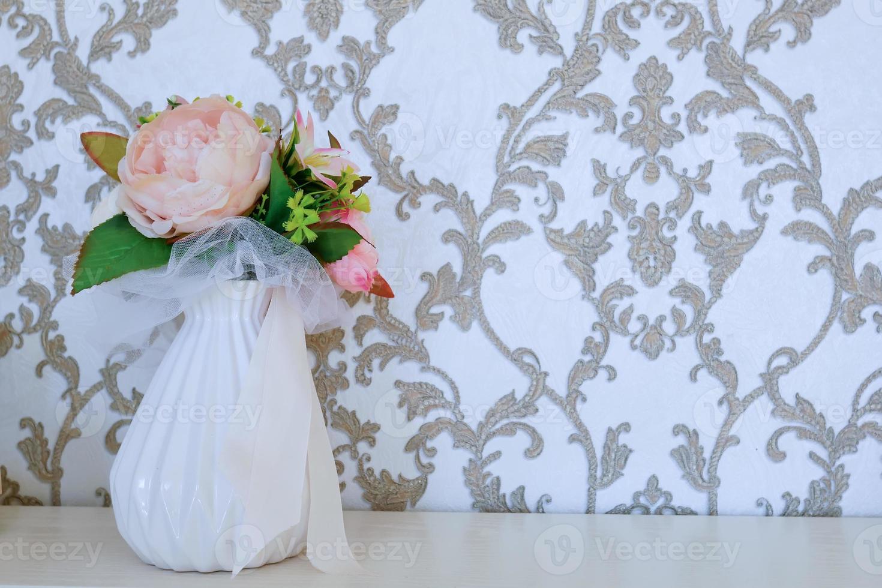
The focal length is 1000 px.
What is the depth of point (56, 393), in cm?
88.3
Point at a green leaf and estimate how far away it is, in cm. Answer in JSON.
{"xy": [116, 253], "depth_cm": 68.6}
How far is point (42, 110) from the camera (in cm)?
88.7
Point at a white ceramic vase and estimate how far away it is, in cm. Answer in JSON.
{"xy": [192, 445], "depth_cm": 68.3}
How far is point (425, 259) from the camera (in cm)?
86.8
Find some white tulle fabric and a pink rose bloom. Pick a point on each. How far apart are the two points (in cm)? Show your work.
White tulle fabric: pixel (197, 275), depth ≈ 69.6 cm
Pink rose bloom: pixel (192, 168), depth ≈ 67.1 cm
Offset in the image plane ≈ 7.1 cm
Depth offset = 69.6 - 67.1 = 2.5 cm
Straight-line distance = sqrt(offset in the image plane^2 + depth offset^2) = sqrt(7.1^2 + 2.5^2) = 7.5 cm
